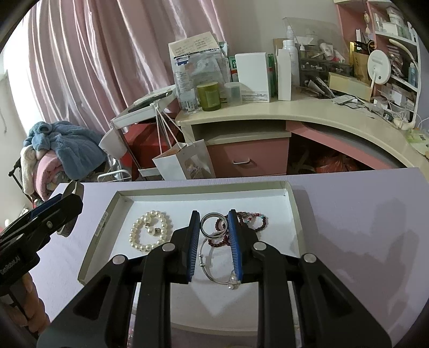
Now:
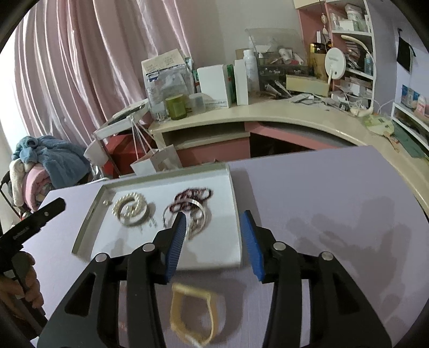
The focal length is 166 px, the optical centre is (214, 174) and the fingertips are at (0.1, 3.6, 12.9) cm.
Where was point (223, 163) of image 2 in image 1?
[282, 180]
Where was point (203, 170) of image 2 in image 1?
[252, 187]
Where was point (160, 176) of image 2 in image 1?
[193, 189]
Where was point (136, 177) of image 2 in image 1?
[160, 185]
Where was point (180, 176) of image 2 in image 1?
[221, 192]
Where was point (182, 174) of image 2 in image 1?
[224, 190]
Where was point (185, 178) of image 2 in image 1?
[227, 195]
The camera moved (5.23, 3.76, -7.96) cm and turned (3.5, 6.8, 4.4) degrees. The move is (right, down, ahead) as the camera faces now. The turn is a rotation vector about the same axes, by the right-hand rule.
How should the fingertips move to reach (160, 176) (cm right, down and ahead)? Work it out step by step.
Match in image 1: (193, 189)
Lens distortion: small
Without the rotation = (193, 189) rotated by (-3.5, -6.8, -4.4) degrees = (174, 202)
Parallax in y = 202 − 176 = 26 px
Pixels from centre = 202 − 174 = 28 px
Depth = (focal length × move down − pixels from centre × move ahead) / parallax = (166 × 3.76 − 28 × (-7.96)) / 26 = (624.16 − (-222.88)) / 26 = 847.04 / 26 = 32.6 cm
Right of the camera ≈ -11.0 cm
Down from the camera ≈ 0.4 cm
Offset = (right, down, depth) − fingertips = (-11.0, 0.4, 32.6) − (0.1, 3.6, 12.9) = (-11.1, -3.2, 19.7) cm
Between the fingers? no
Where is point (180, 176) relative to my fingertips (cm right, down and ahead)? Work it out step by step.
Match in image 1: (221, 192)
Lens distortion: small
Without the rotation = (221, 192) rotated by (-3.5, -6.8, -4.4) degrees = (203, 203)
Parallax in y = 203 − 176 = 27 px
Pixels from centre = 203 − 174 = 29 px
Depth = (focal length × move down − pixels from centre × move ahead) / parallax = (166 × 3.76 − 29 × (-7.96)) / 27 = (624.16 − (-230.84)) / 27 = 855 / 27 = 31.7 cm
Right of the camera = (x − centre x) × depth / focal length = (180 − 214) × 31.7 / 166 = -6.5 cm
Down from the camera = (y − centre y) × depth / focal length = (176 − 174) × 31.7 / 166 = 0.4 cm
Offset = (right, down, depth) − fingertips = (-6.5, 0.4, 31.7) − (0.1, 3.6, 12.9) = (-6.6, -3.2, 18.8) cm
Between the fingers? no
